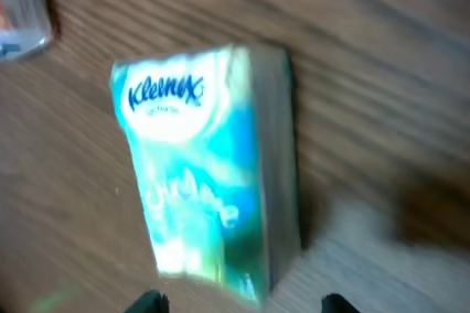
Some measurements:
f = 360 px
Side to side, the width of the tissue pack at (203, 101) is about 1.9 in.
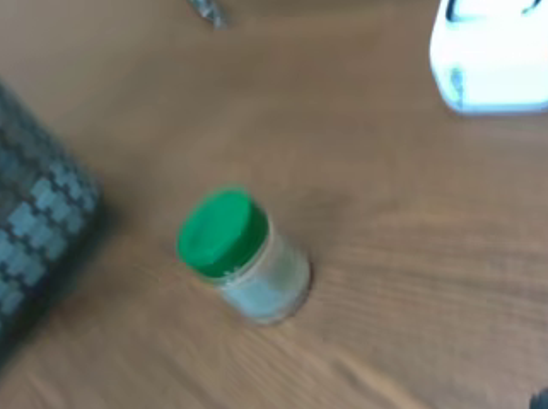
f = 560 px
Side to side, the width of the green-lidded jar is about 2.2 in.
